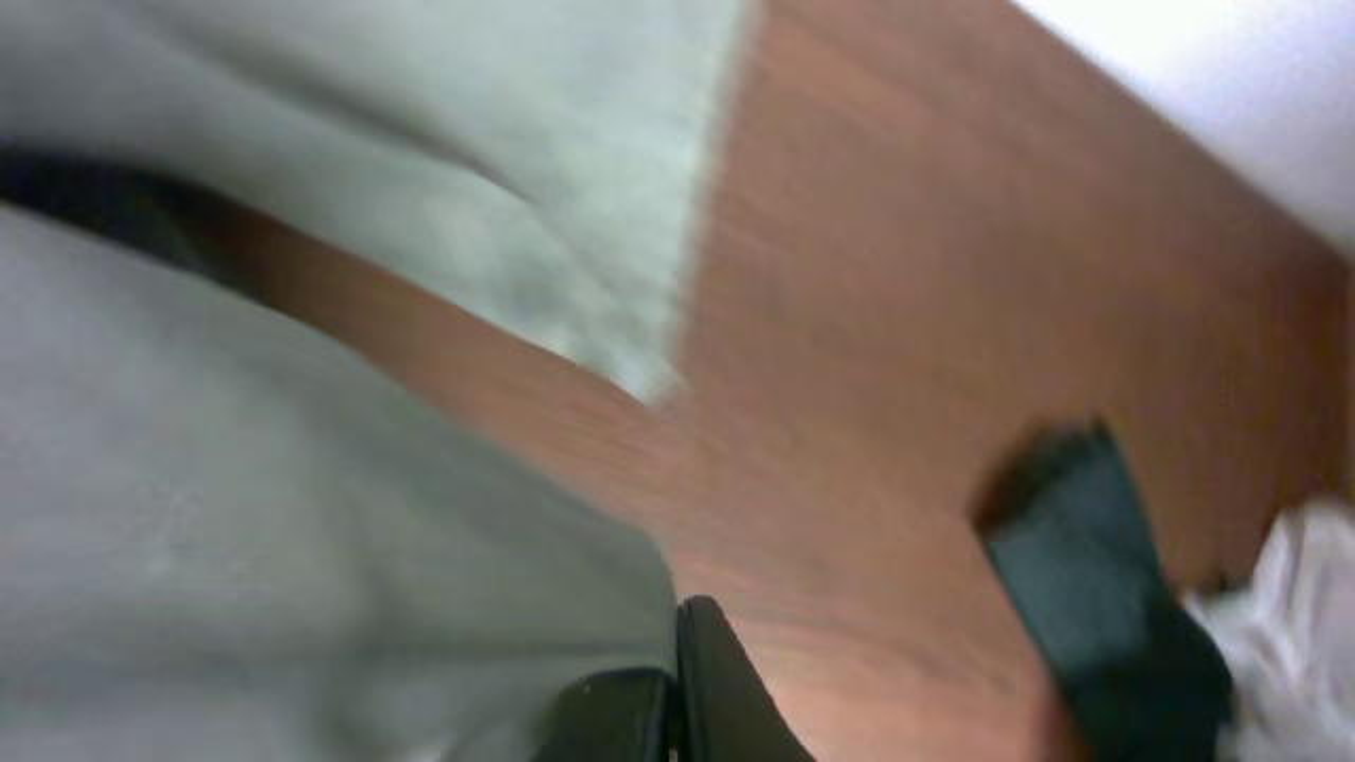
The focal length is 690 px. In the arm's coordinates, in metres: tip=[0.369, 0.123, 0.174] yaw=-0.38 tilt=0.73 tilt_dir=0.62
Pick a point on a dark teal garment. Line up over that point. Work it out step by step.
Dark teal garment: at (1131, 655)
Going straight down, the gripper lands at: (461, 545)
Offset right in the picture ~ 0.362 m
Offset up in the picture ~ -0.067 m
Picture right, in the arm's axes = (cos(yaw), sin(yaw)) = (cos(-0.38), sin(-0.38)) = (0.929, -0.371)
Picture up, in the arm's axes = (-sin(yaw), cos(yaw)) = (0.371, 0.929)
Move = offset right * picture right + offset up * picture up = 0.362 * (0.929, -0.371) + (-0.067) * (0.371, 0.929) = (0.311, -0.197) m
New position = tip + move = (0.369, 0.123) + (0.311, -0.197) = (0.680, -0.074) m
Length of the move = sqrt(0.311**2 + (-0.197)**2) = 0.368 m
Lined up before the move (within 0.02 m)? 0.368 >= 0.02, so no
